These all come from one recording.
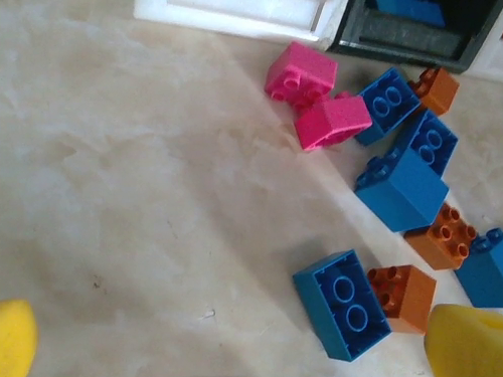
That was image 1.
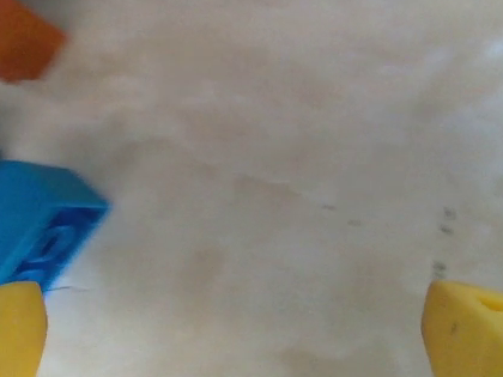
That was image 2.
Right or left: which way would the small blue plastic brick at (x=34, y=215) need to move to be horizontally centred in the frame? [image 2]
Right
